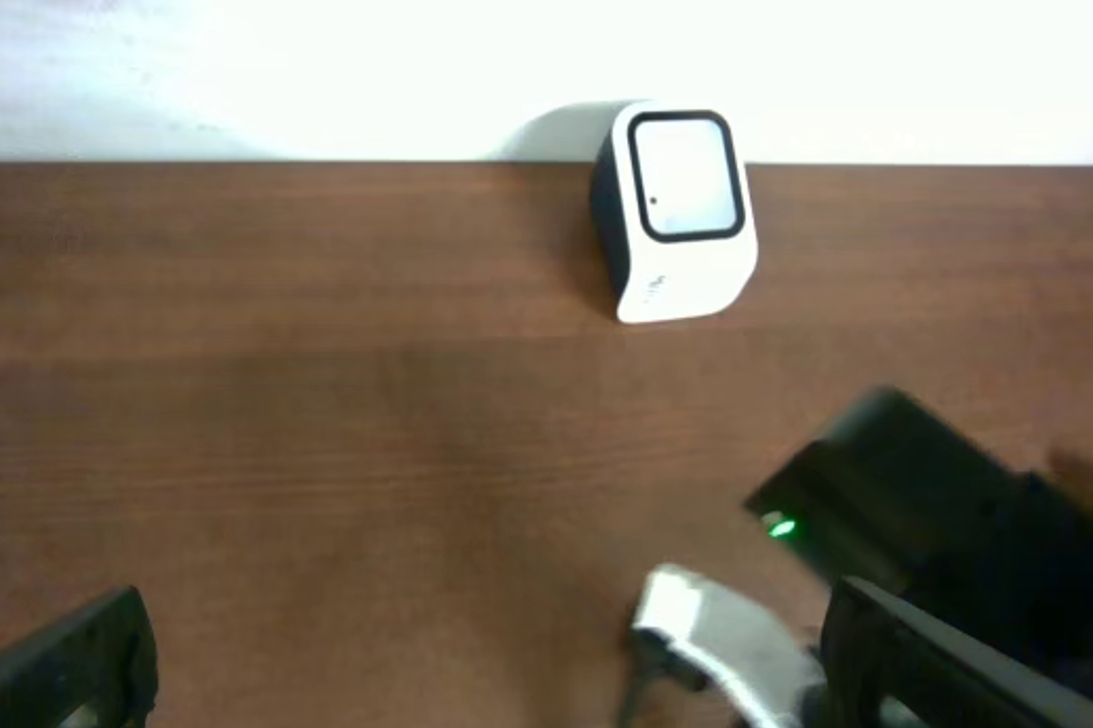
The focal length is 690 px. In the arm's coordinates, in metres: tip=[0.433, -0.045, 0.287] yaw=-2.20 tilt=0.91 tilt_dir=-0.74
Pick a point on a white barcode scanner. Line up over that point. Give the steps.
White barcode scanner: pixel (670, 203)
Spot straight below the gripper: (409, 686)
Gap right in the picture ≈ 0.149 m
Gap up in the picture ≈ 0.285 m
Picture right, in the arm's axes = (cos(yaw), sin(yaw)) = (cos(-2.20), sin(-2.20)) = (-0.589, -0.808)
Picture up, in the arm's axes = (-sin(yaw), cos(yaw)) = (0.808, -0.589)
Move = gap right · picture right + gap up · picture up = 0.149 · (-0.589, -0.808) + 0.285 · (0.808, -0.589) = (0.143, -0.288) m
Goal = tip + move = (0.433, -0.045) + (0.143, -0.288) = (0.576, -0.333) m
Distance to move = √(0.143² + (-0.288)²) = 0.322 m
Lined up already (within 0.02 m)? 0.322 ≥ 0.02, so no
